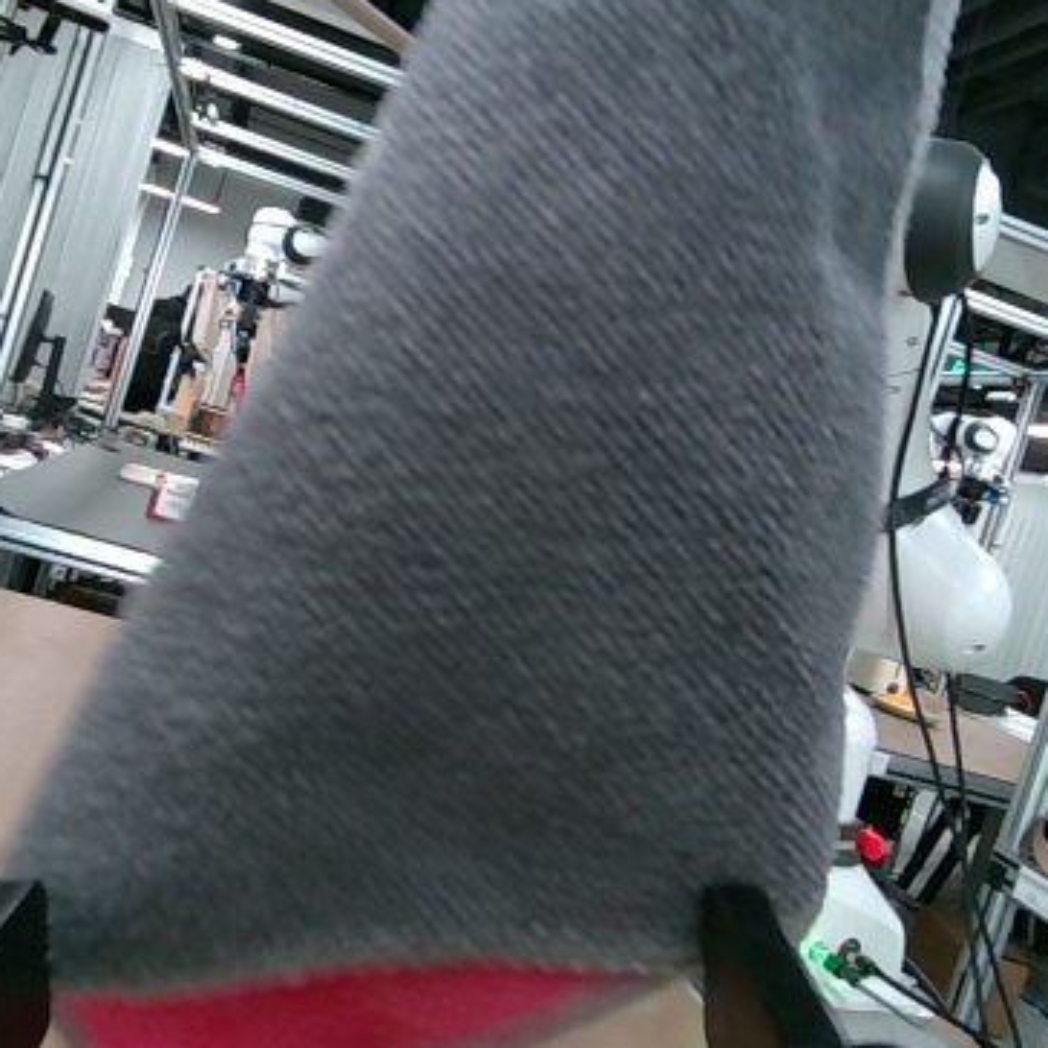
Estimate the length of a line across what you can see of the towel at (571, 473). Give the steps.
Actual span ~ 8.0 cm
Opposite edges: (287, 335), (852, 609)
Span in the image = sqrt((852 - 287)**2 + (609 - 335)**2) = 628 px
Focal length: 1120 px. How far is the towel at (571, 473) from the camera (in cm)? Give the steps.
Distance from the camera = focal length * actual span / span in the image = 1120 * 8.0 / 628 = 14.3 cm
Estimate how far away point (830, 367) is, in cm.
14.2
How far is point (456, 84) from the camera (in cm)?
13.4
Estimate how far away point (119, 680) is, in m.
0.138
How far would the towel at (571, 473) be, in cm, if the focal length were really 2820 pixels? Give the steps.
Distance from the camera = focal length * actual span / span in the image = 2820 * 8.0 / 628 = 35.9 cm
